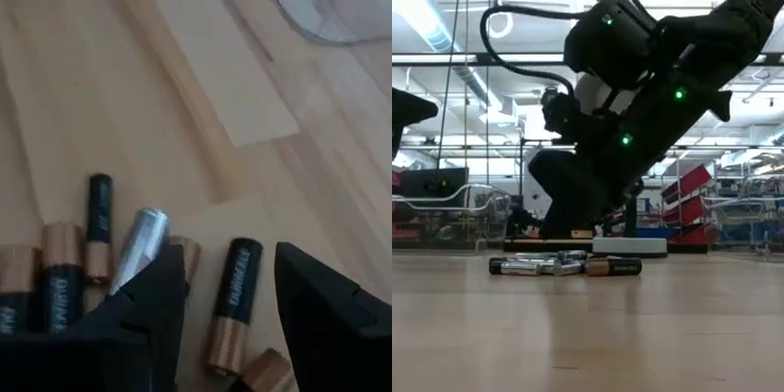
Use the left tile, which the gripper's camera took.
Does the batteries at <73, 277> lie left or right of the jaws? left
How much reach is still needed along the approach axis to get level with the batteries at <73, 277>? approx. 0.6cm
